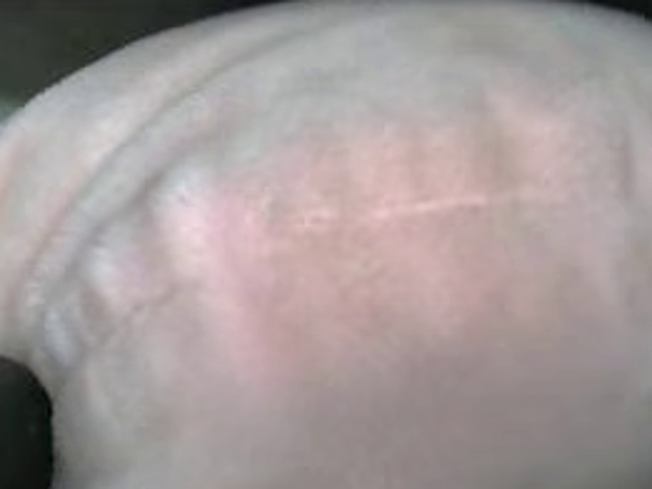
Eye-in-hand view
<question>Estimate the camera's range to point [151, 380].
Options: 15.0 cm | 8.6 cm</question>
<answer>8.6 cm</answer>
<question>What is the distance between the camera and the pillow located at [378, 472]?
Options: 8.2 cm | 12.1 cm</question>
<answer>8.2 cm</answer>
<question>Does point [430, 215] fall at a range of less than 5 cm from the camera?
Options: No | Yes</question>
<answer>No</answer>
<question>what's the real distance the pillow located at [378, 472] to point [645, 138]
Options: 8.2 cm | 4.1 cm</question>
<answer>4.1 cm</answer>
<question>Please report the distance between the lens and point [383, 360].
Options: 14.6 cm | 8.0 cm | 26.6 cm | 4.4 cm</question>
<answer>8.0 cm</answer>
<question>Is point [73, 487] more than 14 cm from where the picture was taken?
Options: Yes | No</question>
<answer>No</answer>
